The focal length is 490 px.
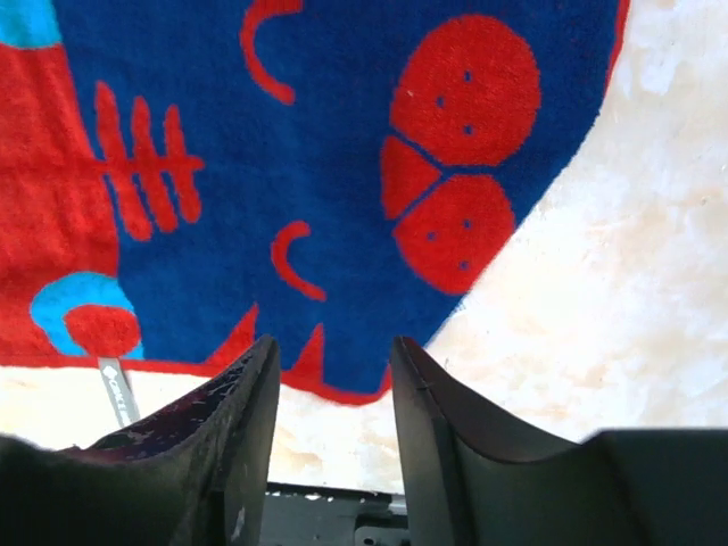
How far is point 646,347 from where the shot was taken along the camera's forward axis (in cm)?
24.5

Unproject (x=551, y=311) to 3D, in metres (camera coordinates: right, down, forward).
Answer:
(0.091, 0.019, 0.242)

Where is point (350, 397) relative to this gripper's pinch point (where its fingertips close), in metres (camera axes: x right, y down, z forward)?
(0.000, 0.049, 0.127)

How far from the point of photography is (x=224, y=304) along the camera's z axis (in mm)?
258

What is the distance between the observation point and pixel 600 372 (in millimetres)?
254

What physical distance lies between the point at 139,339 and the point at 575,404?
0.24 meters

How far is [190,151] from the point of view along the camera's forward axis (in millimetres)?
225

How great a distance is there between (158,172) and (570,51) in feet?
0.61

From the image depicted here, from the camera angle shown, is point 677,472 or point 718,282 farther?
point 718,282

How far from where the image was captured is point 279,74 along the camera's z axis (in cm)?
20.7

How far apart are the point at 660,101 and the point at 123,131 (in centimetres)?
23.1

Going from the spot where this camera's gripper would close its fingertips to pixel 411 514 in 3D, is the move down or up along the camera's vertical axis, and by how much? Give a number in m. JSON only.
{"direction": "down", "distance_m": 0.037}

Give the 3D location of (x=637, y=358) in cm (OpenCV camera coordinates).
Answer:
(13.7, 4.3, 24.8)

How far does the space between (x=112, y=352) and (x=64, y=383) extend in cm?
4.8

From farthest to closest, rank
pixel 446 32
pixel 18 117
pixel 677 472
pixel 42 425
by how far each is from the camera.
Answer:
1. pixel 42 425
2. pixel 18 117
3. pixel 446 32
4. pixel 677 472

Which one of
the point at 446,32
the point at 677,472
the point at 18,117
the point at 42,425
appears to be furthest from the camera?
the point at 42,425

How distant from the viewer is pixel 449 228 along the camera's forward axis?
22.9 cm

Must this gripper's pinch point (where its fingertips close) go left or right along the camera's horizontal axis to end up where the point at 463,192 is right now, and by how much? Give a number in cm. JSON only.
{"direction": "right", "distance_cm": 5.2}

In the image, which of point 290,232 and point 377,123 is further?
point 290,232

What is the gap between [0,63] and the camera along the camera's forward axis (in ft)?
0.70

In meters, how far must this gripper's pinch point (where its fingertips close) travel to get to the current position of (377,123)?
0.11

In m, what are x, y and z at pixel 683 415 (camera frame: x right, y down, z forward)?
(0.167, 0.075, 0.260)

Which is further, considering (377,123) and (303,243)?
(303,243)

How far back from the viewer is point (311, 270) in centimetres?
24.3

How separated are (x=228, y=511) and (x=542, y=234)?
0.19 metres

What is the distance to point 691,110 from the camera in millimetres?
199
